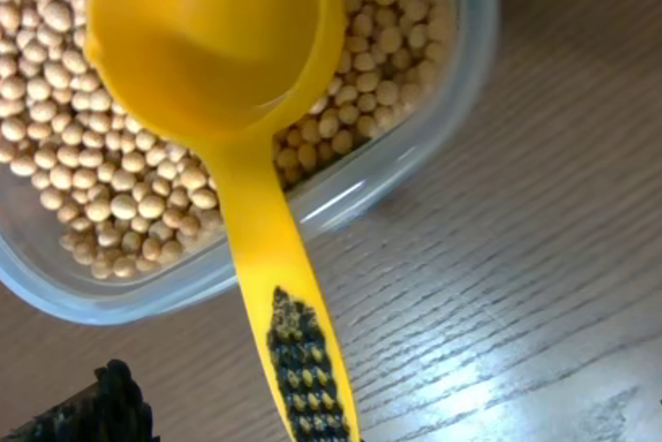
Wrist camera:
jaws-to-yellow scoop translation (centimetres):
left 5, then up 6, then forward 8
